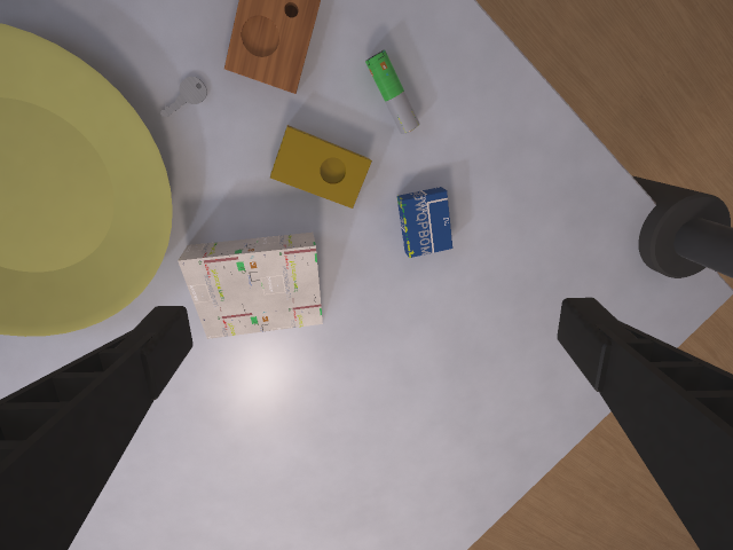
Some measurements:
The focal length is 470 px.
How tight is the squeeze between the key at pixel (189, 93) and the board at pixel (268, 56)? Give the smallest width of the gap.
approx. 0.8 inches

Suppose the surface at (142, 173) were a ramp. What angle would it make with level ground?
approx. 25 degrees

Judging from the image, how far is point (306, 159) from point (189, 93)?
approx. 4.1 inches

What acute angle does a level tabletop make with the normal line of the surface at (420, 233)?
approx. 90 degrees

